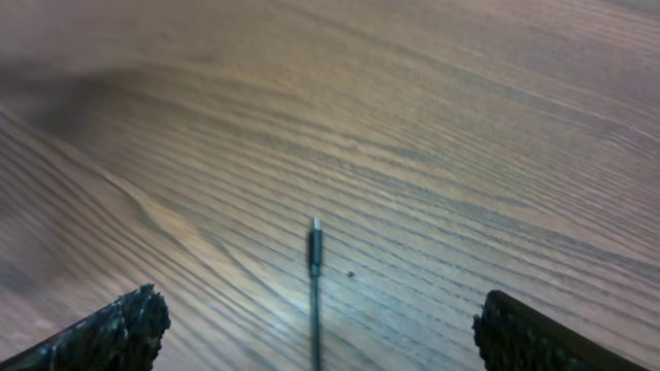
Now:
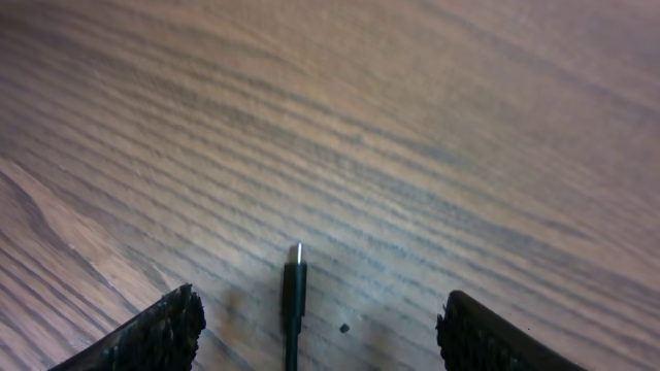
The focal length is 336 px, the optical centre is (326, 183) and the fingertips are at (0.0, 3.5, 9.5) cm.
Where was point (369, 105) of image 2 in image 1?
[361, 124]
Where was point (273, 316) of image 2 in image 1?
[301, 268]
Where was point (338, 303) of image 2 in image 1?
[345, 258]
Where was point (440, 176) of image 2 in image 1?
[415, 170]
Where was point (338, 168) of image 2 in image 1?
[341, 169]
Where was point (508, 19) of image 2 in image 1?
[464, 53]
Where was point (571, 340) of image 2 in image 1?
[516, 277]
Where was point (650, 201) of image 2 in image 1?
[575, 178]
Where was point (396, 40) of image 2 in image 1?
[379, 77]
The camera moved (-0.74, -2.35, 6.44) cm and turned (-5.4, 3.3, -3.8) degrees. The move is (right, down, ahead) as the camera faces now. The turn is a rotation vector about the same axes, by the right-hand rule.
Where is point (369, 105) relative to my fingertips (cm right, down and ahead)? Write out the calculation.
Same point in image 1: (361, 124)
Lens distortion: small
Corrected for the turn = (361, 124) rotated by (5.4, -3.3, 3.8) degrees = (347, 93)
Parallax in x = 347 - 369 = -22 px
Pixels from centre = 347 - 326 = 21 px
Depth = (focal length · move right - pixels from centre · move ahead) / parallax = (336 · (-0.74) - 21 · 6.44) / (-22) = (-248.64 - 135.24) / (-22) = -383.88 / (-22) = 17.4 cm
Right of the camera = (x - centre x) · depth / focal length = (369 - 326) · 17.4 / 336 = 2.2 cm
Down from the camera = (y - centre y) · depth / focal length = (105 - 183) · 17.4 / 336 = -4.0 cm
From the fingertips = (right, down, depth) - fingertips = (2.2, -4.0, 17.4) - (0.0, 3.5, 9.5) = (2.2, -7.5, 7.9) cm
Between the fingers? no
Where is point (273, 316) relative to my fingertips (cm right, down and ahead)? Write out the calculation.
Same point in image 1: (301, 268)
Lens distortion: small
Corrected for the turn = (301, 268) rotated by (5.4, -3.3, 3.8) degrees = (278, 233)
Parallax in y = 233 - 316 = -83 px
Pixels from centre = 233 - 183 = 50 px
Depth = (focal length · move down - pixels from centre · move ahead) / parallax = (336 · (-2.35) - 50 · 6.44) / (-83) = (-789.6 - 322) / (-83) = -1111.6 / (-83) = 13.4 cm
Right of the camera = (x - centre x) · depth / focal length = (273 - 326) · 13.4 / 336 = -2.1 cm
Down from the camera = (y - centre y) · depth / focal length = (316 - 183) · 13.4 / 336 = 5.3 cm
From the fingertips = (right, down, depth) - fingertips = (-2.1, 5.3, 13.4) - (0.0, 3.5, 9.5) = (-2.1, 1.8, 3.9) cm
Between the fingers? no
